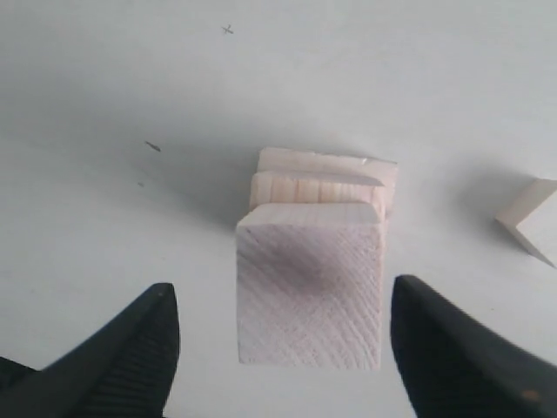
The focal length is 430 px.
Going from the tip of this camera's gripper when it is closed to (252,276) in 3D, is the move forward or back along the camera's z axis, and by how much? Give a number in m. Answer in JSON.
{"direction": "forward", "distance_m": 0.023}

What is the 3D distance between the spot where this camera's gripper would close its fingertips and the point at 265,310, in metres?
0.025

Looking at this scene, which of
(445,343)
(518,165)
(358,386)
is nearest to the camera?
(445,343)

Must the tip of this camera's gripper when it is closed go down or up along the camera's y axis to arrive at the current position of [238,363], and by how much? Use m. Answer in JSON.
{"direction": "down", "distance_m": 0.106}

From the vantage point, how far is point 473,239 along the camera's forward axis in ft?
1.026

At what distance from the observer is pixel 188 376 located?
1.172 feet

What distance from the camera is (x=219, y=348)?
351mm

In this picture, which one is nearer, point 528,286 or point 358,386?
point 528,286

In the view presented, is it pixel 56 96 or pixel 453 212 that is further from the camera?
pixel 56 96

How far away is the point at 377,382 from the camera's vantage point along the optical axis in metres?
0.335

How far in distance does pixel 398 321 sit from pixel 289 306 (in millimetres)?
42

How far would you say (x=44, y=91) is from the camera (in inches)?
13.72

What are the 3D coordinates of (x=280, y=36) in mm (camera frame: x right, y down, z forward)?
(3, -114, 316)

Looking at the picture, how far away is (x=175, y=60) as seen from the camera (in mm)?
330

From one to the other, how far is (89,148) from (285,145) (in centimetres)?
16.0

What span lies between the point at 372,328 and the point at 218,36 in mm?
256

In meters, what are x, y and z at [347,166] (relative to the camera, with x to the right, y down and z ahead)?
(0.040, -0.014, 0.243)

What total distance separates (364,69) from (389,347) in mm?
210

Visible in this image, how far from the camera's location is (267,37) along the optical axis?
1.043ft

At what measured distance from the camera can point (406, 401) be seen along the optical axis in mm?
333

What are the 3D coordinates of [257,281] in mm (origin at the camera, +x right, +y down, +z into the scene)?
(-7, 30, 143)

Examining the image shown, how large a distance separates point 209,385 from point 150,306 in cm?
28.9

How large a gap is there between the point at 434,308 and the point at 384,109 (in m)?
0.236

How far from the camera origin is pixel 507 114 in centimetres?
30.0

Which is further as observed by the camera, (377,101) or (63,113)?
(63,113)

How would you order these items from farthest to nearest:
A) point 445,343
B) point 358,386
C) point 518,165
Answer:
point 358,386
point 518,165
point 445,343

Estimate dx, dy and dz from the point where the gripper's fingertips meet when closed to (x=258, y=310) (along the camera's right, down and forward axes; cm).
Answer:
(-0.8, 0.6, 2.4)
